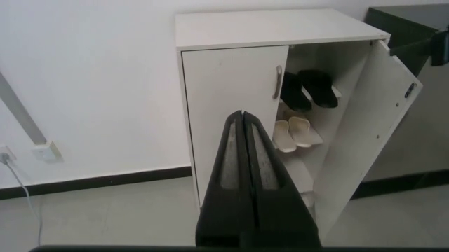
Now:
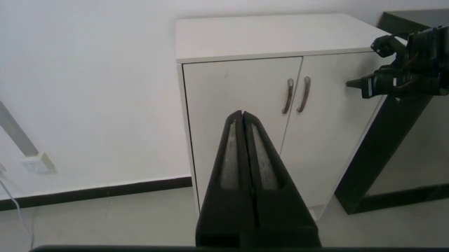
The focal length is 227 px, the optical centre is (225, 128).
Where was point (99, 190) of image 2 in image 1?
[104, 178]
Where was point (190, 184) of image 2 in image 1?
[190, 174]
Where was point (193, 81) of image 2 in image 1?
[191, 68]
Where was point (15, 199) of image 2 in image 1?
[25, 187]
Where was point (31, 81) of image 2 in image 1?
[42, 72]
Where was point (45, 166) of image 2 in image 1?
[53, 154]
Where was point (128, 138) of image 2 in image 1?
[131, 127]
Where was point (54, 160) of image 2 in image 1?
[61, 149]
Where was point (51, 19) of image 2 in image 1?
[62, 14]
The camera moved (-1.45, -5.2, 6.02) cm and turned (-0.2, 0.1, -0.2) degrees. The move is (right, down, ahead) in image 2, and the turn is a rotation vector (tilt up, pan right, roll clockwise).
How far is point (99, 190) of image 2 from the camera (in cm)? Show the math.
Match in image 1: (104, 178)
Lens distortion: small
Corrected for the turn = (104, 178) rotated by (0.2, -0.1, 0.2) degrees = (103, 177)
Parallax in y = 177 - 190 = -13 px
Pixels from centre = 177 - 128 = 49 px
Depth = (focal length * move down - pixels from centre * move ahead) / parallax = (227 * (-5.2) - 49 * 6.02) / (-13) = (-1180.4 - 294.98) / (-13) = -1475.38 / (-13) = 113.5 cm
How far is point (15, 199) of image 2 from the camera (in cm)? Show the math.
Match in image 1: (25, 187)
Lens distortion: too large to triangulate
Depth by eye ~ 108.7 cm
